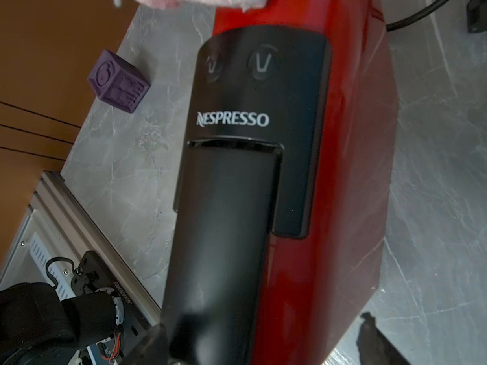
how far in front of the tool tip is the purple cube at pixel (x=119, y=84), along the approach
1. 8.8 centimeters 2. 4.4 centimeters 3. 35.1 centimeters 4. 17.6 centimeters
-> 3.
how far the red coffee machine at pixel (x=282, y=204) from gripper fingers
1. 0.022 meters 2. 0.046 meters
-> 2.
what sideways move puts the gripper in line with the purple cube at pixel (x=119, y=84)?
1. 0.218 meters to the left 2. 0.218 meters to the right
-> 1.
